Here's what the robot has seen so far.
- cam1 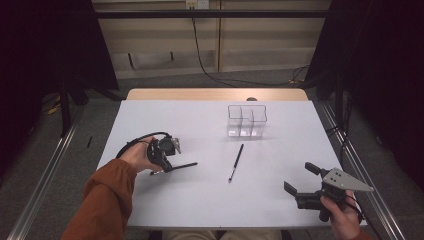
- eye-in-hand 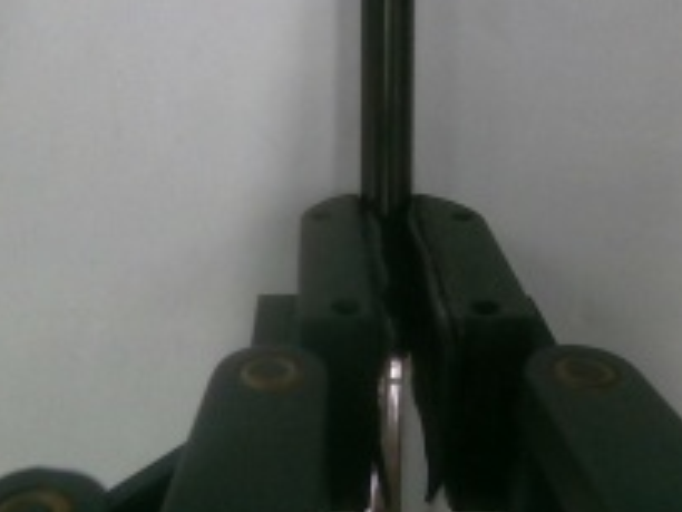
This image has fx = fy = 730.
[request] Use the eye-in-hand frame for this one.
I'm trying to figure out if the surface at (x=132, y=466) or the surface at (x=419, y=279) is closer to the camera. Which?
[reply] surface at (x=419, y=279)
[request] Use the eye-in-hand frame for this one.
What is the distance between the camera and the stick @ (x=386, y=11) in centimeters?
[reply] 9.4
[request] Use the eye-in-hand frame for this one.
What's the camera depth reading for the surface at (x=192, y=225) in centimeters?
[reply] 10.6
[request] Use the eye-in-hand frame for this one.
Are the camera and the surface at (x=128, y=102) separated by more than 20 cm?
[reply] nope
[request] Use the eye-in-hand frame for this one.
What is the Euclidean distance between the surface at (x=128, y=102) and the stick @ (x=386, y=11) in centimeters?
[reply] 3.9
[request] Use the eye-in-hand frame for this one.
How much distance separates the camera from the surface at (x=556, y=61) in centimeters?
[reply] 10.6
